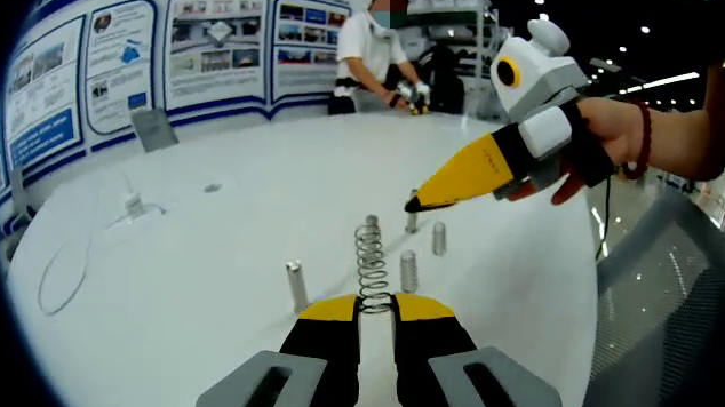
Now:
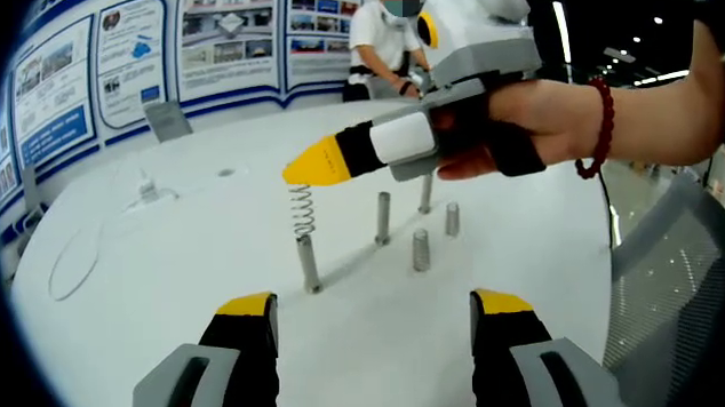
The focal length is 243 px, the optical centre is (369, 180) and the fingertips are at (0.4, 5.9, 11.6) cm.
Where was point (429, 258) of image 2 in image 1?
[417, 279]
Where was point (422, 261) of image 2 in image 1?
[410, 282]
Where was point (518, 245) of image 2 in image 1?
[503, 263]
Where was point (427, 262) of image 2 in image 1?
[414, 283]
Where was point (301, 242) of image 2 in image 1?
[291, 269]
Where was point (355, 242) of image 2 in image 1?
[342, 267]
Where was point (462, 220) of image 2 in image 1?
[448, 239]
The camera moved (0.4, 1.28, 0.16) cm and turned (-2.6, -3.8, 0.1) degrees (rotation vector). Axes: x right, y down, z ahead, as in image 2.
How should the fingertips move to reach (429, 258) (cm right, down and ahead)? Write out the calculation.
In image 1: (417, 279)
Lens distortion: too large to triangulate
Depth by eye ~ 23.2 cm
Right of the camera ~ 6.2 cm
Down from the camera ~ 7.9 cm
From the fingertips = (right, down, depth) - fingertips = (6.2, 7.9, 23.2) - (0.4, 5.9, 11.6) = (5.8, 2.0, 11.6) cm
If I closed now, would that point be between the fingertips? no
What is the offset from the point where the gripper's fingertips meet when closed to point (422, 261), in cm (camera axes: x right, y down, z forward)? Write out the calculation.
In image 1: (410, 282)
Lens distortion: too large to triangulate
Depth by eye ~ 21.8 cm
Right of the camera ~ 5.1 cm
Down from the camera ~ 7.6 cm
From the fingertips = (right, down, depth) - fingertips = (5.1, 7.6, 21.8) - (0.4, 5.9, 11.6) = (4.7, 1.7, 10.2) cm
If I closed now, would that point be between the fingertips? no
